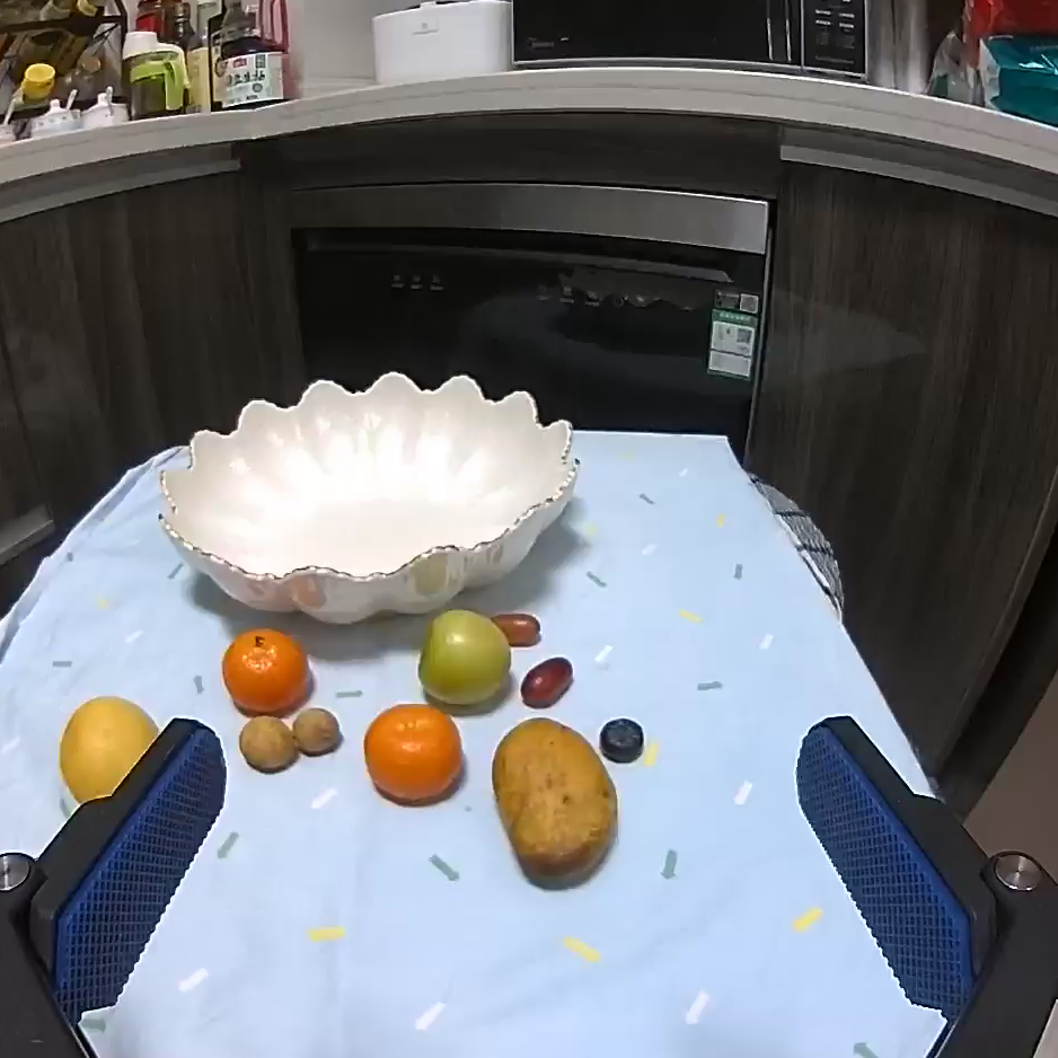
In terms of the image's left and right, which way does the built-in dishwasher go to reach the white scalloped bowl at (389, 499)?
left

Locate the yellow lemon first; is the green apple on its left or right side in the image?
right

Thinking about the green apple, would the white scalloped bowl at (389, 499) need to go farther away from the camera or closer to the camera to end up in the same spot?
closer

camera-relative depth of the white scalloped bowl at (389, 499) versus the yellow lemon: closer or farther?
farther

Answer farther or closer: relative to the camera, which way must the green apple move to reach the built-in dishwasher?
farther

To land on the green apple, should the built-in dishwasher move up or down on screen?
down

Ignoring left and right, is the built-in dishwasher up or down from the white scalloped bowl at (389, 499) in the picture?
up

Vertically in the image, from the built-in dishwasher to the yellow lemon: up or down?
down

